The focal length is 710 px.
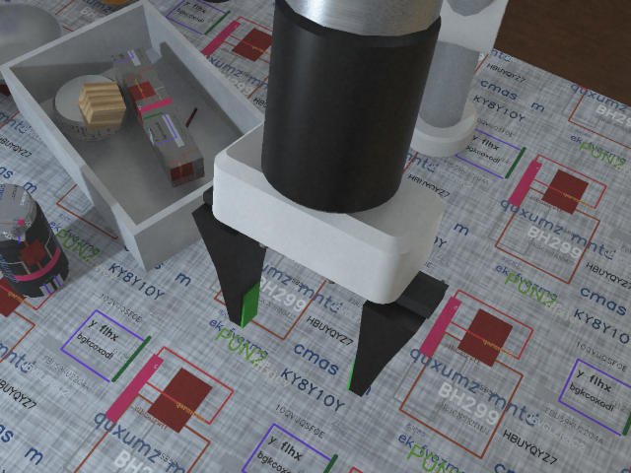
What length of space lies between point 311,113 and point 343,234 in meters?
0.05

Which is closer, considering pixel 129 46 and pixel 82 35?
pixel 82 35

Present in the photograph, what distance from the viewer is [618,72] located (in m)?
1.87

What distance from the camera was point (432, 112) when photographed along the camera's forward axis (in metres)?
0.84

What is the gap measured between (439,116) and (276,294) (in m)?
0.29

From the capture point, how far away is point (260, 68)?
95.1 cm

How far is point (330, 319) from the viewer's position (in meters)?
0.76

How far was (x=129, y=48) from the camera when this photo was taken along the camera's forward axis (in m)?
0.94

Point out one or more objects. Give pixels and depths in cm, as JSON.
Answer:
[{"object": "block", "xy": [102, 105], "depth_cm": 80.5}]

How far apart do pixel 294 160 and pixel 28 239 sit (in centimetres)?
49.5

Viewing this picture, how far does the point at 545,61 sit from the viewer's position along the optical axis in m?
1.88

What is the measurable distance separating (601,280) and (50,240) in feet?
1.93

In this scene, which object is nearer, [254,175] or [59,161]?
[254,175]

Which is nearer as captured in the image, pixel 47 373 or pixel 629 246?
pixel 47 373

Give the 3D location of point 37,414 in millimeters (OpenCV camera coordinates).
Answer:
(-269, 172, 692)

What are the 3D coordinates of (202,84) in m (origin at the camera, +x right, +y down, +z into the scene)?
(-0.140, -0.189, 0.885)

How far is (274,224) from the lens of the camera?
0.956 ft

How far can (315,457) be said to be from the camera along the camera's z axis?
676 mm
